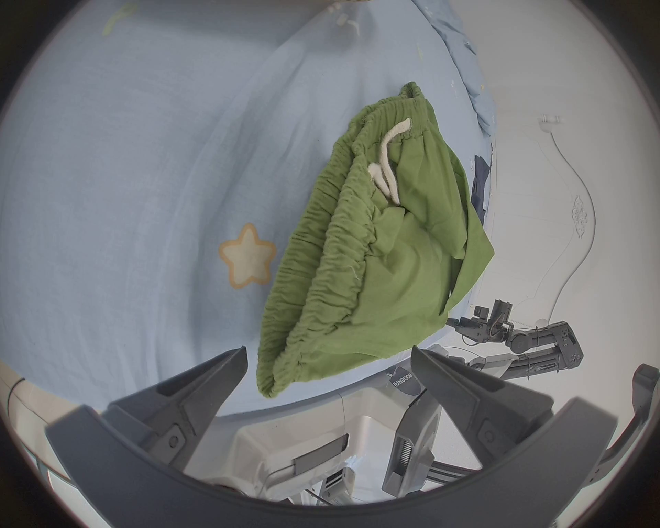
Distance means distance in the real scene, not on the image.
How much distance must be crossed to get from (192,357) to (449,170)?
0.268m

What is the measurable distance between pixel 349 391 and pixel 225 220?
0.245 metres

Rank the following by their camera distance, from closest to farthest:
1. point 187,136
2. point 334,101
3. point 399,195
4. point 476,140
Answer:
point 187,136 < point 334,101 < point 399,195 < point 476,140

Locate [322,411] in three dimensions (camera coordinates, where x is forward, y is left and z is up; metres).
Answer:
(0.172, 0.009, -0.173)

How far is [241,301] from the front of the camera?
0.103 metres

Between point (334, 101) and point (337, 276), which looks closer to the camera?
point (337, 276)

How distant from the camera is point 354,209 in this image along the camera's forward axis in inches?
3.63

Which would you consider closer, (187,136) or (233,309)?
(187,136)

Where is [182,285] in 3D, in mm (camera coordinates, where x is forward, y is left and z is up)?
(79, 80, -12)

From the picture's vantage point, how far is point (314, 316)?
0.082m

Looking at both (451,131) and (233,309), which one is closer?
(233,309)

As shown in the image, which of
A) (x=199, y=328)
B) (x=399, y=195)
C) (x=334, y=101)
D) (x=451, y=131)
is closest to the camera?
(x=199, y=328)

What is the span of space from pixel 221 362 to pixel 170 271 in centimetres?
5.4

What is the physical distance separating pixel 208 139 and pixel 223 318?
4.04 inches

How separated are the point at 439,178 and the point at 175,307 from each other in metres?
0.227

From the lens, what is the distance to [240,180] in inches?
3.45

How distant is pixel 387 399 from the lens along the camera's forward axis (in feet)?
0.716

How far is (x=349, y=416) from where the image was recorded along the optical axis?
18.9cm

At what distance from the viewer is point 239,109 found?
2.93 inches

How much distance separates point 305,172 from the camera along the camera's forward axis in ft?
0.367

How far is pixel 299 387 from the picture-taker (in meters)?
0.152

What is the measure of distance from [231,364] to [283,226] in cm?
8.5

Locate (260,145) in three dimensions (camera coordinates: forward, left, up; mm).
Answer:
(89, 41, 70)
